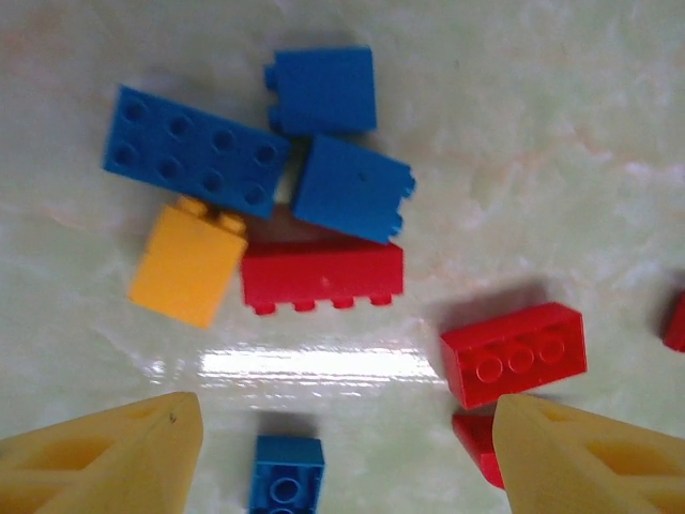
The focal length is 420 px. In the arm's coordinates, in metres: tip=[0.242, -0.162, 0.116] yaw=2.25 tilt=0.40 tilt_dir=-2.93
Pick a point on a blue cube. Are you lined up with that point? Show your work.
Blue cube: pixel (165, 144)
Going straight down, the gripper lands at: (314, 303)
Error right in the picture ≈ -0.054 m
Error up in the picture ≈ 0.060 m
Picture right, in the arm's axes = (cos(yaw), sin(yaw)) = (cos(2.25), sin(2.25)) = (-0.628, 0.778)
Picture up, in the arm's axes = (-sin(yaw), cos(yaw)) = (-0.778, -0.628)
Move = error right × picture right + error up × picture up = -0.054 × (-0.628, 0.778) + 0.060 × (-0.778, -0.628) = (-0.013, -0.080) m
New position = tip + move = (0.242, -0.162) + (-0.013, -0.080) = (0.229, -0.242) m
Distance to move = √((-0.013)² + (-0.080)²) = 0.081 m
Lined up (within 0.02 m)? 0.081 ≥ 0.02, so no
